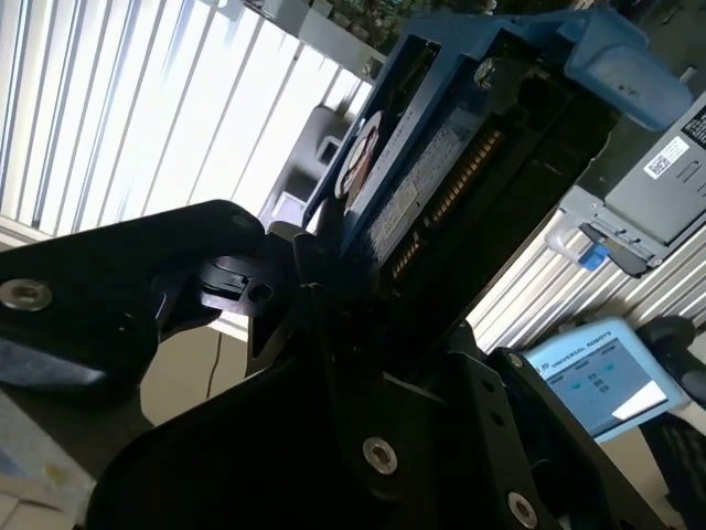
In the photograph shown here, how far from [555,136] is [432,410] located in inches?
2.29

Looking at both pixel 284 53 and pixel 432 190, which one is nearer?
pixel 432 190

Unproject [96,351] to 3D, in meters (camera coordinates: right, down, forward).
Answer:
(-0.036, 0.012, 0.061)

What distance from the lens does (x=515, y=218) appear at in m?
0.087

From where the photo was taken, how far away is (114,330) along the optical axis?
6.5 cm

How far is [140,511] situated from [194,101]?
0.429 meters

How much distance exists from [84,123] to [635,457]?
238.6cm

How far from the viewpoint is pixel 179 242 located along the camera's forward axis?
0.088 metres

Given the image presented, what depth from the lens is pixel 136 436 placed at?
61 millimetres

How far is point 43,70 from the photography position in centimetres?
40.0

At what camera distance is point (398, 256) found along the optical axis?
0.100 metres

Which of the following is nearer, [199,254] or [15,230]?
[199,254]

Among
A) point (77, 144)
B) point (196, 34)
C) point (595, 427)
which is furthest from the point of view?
point (595, 427)

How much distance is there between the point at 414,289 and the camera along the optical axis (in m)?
0.097

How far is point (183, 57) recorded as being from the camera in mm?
395

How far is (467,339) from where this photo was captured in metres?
0.113

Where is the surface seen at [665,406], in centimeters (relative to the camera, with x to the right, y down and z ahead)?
(43.9, 19.4, 60.7)

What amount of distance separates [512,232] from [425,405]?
39 millimetres

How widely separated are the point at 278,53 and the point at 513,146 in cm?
36.7

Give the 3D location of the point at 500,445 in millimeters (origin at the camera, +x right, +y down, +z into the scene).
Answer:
(26, 31, 76)

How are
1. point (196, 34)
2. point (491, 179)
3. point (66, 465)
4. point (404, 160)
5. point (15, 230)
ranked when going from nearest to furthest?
point (66, 465), point (491, 179), point (404, 160), point (196, 34), point (15, 230)

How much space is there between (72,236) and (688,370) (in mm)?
662

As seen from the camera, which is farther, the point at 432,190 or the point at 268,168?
the point at 268,168
